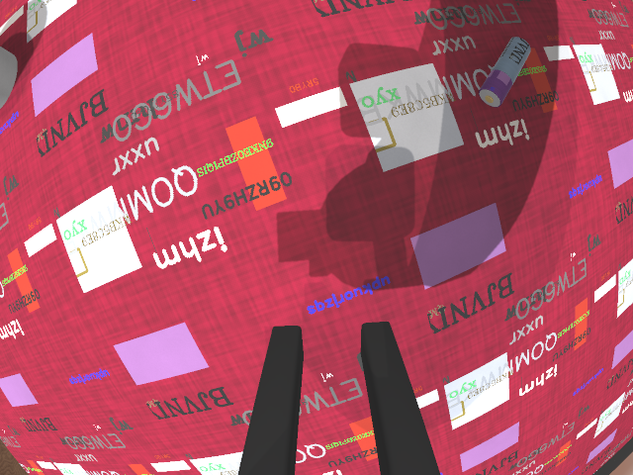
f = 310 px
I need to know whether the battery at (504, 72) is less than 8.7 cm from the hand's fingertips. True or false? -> false
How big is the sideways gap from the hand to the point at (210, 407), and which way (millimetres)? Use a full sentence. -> To be in line with the point at (210, 407), the fingertips should slide 70 mm left.
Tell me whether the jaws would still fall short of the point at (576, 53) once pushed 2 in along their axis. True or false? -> true
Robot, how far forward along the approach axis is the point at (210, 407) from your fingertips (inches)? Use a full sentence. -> The along-axis distance from the fingertips to the point at (210, 407) works out to 1.5 in.
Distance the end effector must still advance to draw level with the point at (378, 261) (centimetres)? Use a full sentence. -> The fingertips would draw level with the point at (378, 261) after a forward move of 5.9 cm.
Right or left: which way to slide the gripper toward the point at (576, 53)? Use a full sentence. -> Aligning the TCP with the point at (576, 53) requires a shift to the right.
